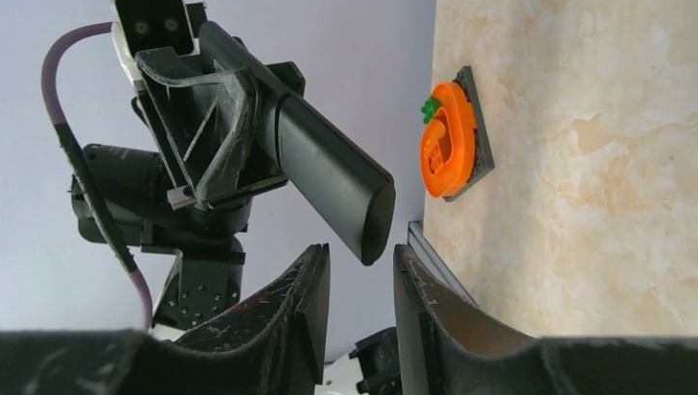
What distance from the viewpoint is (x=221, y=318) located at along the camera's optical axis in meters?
0.083

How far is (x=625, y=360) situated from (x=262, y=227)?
68.5 cm

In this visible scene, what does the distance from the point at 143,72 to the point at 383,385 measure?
1.137ft

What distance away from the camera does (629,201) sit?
267mm

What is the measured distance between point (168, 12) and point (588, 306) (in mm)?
372

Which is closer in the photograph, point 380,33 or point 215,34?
point 215,34

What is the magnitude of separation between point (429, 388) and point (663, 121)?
0.260 m

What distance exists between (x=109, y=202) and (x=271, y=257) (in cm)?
43.7

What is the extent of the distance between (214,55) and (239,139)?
0.052 metres

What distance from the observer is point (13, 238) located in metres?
0.632

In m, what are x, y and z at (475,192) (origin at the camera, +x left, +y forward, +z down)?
(-0.150, 0.487, -0.006)

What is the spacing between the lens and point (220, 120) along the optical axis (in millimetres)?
200

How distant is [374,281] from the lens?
0.773 meters

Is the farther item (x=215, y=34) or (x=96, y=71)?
(x=96, y=71)

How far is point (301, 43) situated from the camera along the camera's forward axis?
0.601 meters

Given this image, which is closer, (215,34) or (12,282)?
(215,34)

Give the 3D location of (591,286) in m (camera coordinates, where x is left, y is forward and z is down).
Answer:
(-0.186, 0.309, 0.068)

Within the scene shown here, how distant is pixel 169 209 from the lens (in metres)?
0.309

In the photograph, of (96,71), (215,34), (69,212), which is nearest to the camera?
(215,34)

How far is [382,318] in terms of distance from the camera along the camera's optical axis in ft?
2.647

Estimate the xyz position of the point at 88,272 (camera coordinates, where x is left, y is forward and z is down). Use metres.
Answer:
(0.410, 0.672, 0.119)

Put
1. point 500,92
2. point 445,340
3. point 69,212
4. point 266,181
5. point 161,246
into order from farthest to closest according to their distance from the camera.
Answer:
point 69,212
point 500,92
point 161,246
point 266,181
point 445,340

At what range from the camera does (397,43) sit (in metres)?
0.622
